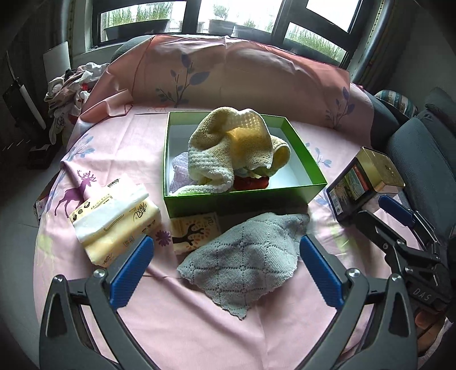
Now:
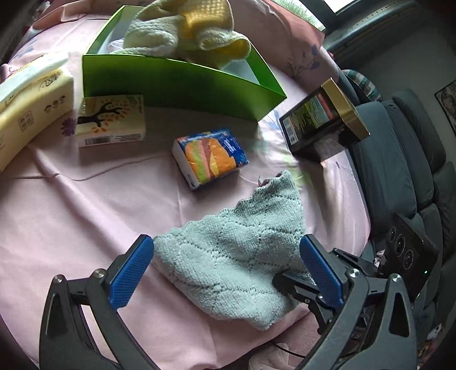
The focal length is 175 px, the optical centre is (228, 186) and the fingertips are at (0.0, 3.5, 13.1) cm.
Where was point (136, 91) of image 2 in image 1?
[210, 210]
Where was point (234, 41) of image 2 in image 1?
[277, 151]
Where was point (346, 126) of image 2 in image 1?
[379, 193]
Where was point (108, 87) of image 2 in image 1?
[187, 210]
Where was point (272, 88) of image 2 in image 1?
[317, 181]
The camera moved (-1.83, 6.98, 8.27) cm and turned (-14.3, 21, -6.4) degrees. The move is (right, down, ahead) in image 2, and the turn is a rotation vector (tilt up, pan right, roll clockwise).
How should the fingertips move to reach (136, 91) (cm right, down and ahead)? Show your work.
Same point in image 1: (210, 210)
Lens distortion: too large to triangulate
Estimated depth ≈ 15.1 cm
Right of the camera ≈ -10.1 cm
Down from the camera ≈ -10.3 cm
Offset = (right, down, depth) − fingertips = (-10.1, -10.3, 15.1) − (0.0, 3.5, 13.1) = (-10.1, -13.8, 2.0) cm
Would closing now pinch that exact spot? no
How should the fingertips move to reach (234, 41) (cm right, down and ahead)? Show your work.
Same point in image 1: (277, 151)
Lens distortion: too large to triangulate
Estimated depth ≈ 16.8 cm
Right of the camera ≈ 0.7 cm
Down from the camera ≈ -18.6 cm
Offset = (right, down, depth) − fingertips = (0.7, -18.6, 16.8) − (0.0, 3.5, 13.1) = (0.7, -22.1, 3.7) cm
Would closing now pinch that exact spot? no
